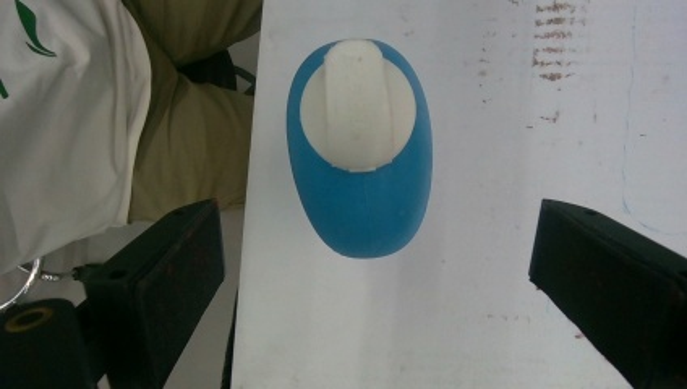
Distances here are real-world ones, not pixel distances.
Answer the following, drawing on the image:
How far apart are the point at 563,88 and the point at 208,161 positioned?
0.36 meters

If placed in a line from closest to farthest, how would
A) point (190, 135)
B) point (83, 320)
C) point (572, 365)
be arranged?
point (83, 320), point (572, 365), point (190, 135)

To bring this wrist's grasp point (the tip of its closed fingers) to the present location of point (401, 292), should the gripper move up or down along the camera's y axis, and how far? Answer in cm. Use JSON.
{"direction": "down", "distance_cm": 7.4}

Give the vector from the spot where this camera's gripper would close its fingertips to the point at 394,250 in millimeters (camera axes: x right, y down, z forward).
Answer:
(12, 16, 30)

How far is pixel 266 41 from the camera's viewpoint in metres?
0.29

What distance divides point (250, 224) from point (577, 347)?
282 millimetres

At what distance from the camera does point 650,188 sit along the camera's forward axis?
10.89 inches

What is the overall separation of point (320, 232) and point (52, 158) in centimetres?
32.0

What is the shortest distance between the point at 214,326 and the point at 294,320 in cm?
81.6

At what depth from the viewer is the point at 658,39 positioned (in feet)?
0.91

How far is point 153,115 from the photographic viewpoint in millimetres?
395

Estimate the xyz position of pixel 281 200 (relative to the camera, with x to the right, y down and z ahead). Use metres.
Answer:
(-0.051, 0.005, 0.292)

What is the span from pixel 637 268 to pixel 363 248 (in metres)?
0.09

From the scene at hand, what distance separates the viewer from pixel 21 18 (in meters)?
0.29

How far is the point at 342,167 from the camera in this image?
0.337 ft

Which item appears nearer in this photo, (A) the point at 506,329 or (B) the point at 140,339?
(B) the point at 140,339

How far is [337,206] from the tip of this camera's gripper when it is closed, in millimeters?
13

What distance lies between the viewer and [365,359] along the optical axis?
287 mm

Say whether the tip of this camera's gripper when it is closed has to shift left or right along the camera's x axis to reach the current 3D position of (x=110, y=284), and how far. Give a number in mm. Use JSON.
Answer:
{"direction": "left", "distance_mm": 48}

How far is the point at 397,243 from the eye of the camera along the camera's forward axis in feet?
0.45

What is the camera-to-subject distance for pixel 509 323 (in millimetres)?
281

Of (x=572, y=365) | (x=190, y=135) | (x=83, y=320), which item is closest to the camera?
(x=83, y=320)

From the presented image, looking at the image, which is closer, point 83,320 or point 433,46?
point 83,320

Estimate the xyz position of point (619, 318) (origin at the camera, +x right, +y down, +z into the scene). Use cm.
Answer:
(5.4, 2.5, 6.9)

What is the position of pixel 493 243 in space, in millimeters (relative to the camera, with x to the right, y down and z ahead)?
(121, 40, 282)

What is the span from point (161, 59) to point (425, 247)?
0.36 metres
